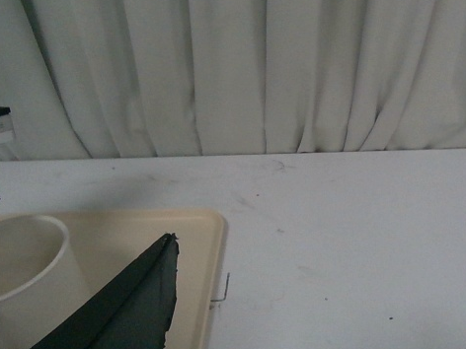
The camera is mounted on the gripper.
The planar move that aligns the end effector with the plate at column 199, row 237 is 115 mm to the left and 253 mm down.
